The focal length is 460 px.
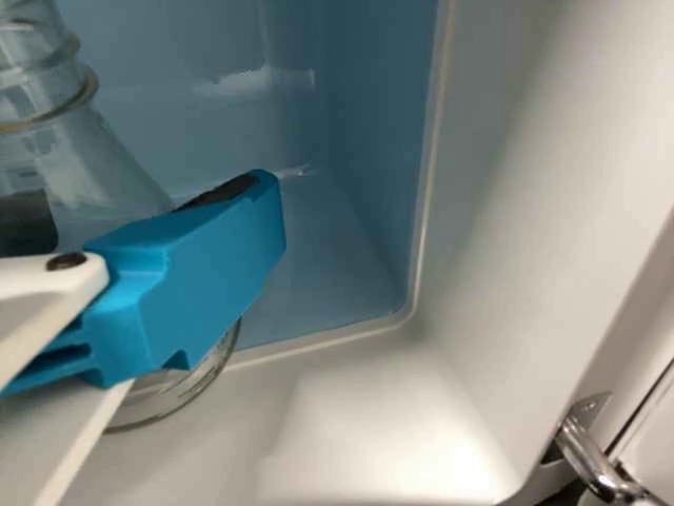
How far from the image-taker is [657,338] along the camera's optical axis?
0.107 m

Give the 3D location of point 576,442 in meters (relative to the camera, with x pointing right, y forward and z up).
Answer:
(0.065, 0.124, -0.050)

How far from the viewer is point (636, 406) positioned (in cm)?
11.8

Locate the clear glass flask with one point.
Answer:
[62, 157]

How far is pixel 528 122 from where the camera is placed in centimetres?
10.7

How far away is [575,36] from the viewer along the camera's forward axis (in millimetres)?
91

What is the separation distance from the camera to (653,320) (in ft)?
0.340

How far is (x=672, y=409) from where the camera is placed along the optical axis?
0.360ft

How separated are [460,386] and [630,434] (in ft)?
0.169

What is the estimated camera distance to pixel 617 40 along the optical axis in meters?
0.084

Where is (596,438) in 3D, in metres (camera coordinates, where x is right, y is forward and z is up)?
(0.073, 0.129, -0.051)

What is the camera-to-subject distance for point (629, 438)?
122mm
